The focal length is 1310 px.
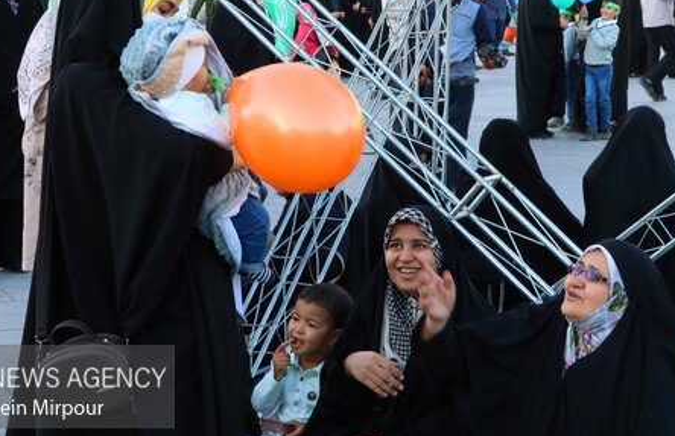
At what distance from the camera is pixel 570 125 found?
1336 cm

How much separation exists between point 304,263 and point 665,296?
6.89 feet

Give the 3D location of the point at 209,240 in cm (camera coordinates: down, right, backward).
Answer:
(6, -31, -317)

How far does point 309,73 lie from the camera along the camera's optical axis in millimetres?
3179

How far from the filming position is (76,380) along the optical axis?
3.03 m

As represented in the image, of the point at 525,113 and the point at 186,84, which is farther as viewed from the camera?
the point at 525,113

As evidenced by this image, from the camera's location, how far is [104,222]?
3.13 m

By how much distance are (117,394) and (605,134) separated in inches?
409

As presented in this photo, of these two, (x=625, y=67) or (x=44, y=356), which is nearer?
(x=44, y=356)

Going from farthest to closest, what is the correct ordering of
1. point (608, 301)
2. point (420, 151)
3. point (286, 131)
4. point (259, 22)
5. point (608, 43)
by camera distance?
point (608, 43) > point (420, 151) > point (259, 22) > point (608, 301) > point (286, 131)

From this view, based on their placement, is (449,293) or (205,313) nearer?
(205,313)

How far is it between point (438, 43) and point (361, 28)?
41.4ft

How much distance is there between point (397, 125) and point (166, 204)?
13.3ft

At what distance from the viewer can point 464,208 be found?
4487 millimetres

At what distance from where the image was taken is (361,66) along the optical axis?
466cm

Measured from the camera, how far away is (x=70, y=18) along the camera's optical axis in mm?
3420

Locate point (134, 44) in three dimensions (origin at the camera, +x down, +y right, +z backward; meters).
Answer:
(-0.41, -0.48, -3.05)

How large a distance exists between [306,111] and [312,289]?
1.45 meters

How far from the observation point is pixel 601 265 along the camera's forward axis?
356cm

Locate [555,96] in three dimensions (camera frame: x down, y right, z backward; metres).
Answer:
(-1.23, 2.20, -13.23)

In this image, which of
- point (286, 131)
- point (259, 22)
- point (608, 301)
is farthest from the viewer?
point (259, 22)

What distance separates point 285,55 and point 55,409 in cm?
173

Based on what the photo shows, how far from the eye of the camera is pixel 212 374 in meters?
3.14
